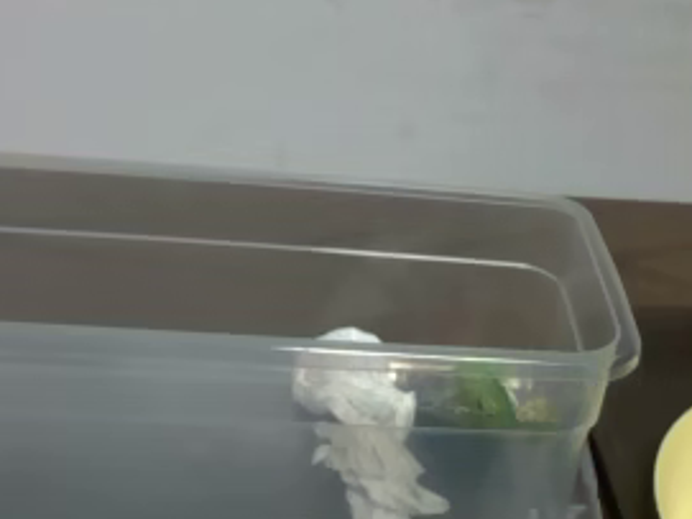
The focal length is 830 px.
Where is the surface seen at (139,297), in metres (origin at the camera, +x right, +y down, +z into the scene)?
(-0.090, 0.018, 0.391)

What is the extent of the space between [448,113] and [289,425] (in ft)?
1.196

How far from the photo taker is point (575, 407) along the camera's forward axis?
0.837 feet

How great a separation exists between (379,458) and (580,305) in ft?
0.313

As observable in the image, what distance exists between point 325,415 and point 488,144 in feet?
1.218

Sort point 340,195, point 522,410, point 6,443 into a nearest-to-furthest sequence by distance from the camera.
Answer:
point 522,410
point 6,443
point 340,195

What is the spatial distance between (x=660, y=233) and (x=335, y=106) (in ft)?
0.791

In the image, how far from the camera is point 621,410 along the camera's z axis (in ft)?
1.244

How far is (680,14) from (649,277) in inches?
7.35

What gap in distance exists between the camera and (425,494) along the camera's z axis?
0.280 meters

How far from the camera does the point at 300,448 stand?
27.1cm

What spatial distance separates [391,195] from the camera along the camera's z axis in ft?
1.173

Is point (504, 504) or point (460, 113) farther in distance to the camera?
point (460, 113)

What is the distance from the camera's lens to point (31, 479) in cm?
28.8

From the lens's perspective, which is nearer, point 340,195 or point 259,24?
point 340,195

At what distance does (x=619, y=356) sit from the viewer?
0.809 ft

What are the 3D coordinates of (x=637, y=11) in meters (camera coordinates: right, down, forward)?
(0.196, -0.167, 0.545)

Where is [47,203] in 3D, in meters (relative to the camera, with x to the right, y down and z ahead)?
(-0.122, -0.023, 0.374)

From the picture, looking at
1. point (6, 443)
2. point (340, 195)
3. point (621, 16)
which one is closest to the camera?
point (6, 443)

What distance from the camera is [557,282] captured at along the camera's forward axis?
33.9 cm

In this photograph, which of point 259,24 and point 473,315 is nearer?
point 473,315

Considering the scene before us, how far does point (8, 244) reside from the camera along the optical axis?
1.254 ft

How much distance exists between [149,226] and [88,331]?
0.129m
